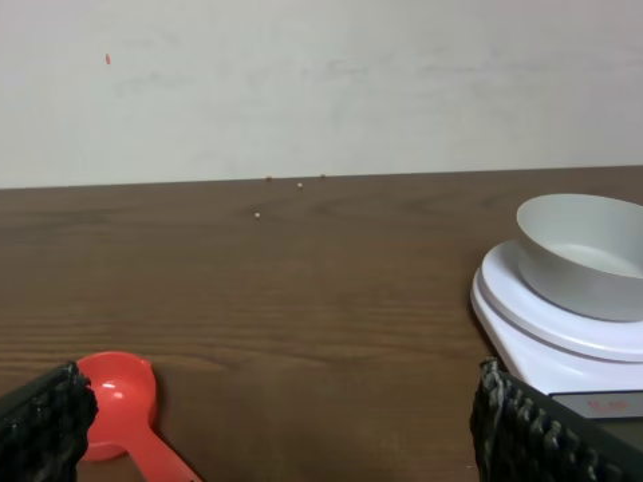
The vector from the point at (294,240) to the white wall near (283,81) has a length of 21.8 centimetres.
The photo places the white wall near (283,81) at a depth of 55.0 centimetres.
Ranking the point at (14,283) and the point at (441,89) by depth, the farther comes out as the point at (441,89).
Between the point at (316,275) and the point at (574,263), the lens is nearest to the point at (574,263).
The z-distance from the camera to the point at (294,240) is 47.0 centimetres.
